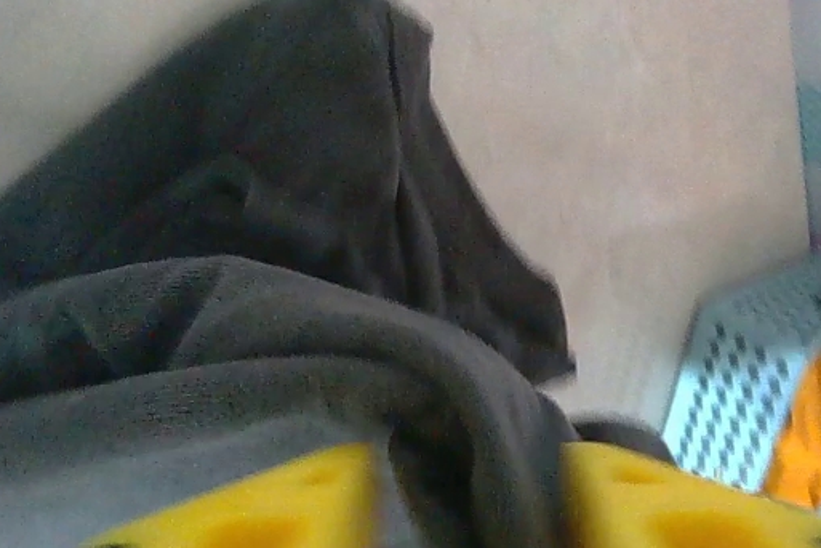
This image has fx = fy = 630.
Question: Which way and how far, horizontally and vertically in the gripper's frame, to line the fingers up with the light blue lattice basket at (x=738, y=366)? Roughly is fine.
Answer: right: 18 cm / down: 19 cm

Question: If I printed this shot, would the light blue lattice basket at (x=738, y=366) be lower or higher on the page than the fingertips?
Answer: higher

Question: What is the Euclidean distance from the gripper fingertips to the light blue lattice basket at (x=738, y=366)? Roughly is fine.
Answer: 38 cm

